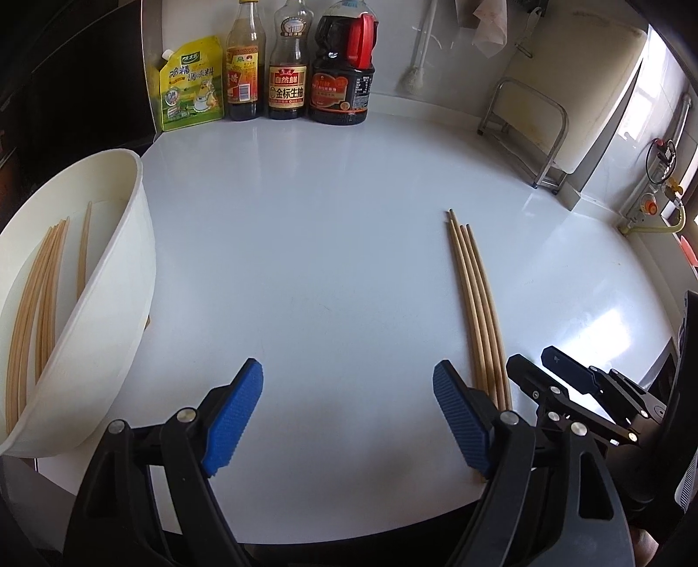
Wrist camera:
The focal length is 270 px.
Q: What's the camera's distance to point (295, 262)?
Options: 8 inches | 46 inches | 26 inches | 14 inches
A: 8 inches
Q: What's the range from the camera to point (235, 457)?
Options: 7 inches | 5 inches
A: 5 inches
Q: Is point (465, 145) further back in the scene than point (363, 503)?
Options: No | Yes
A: Yes
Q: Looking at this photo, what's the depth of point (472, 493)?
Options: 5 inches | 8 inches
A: 5 inches
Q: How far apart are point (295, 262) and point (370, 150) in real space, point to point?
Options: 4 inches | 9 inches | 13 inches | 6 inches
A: 9 inches
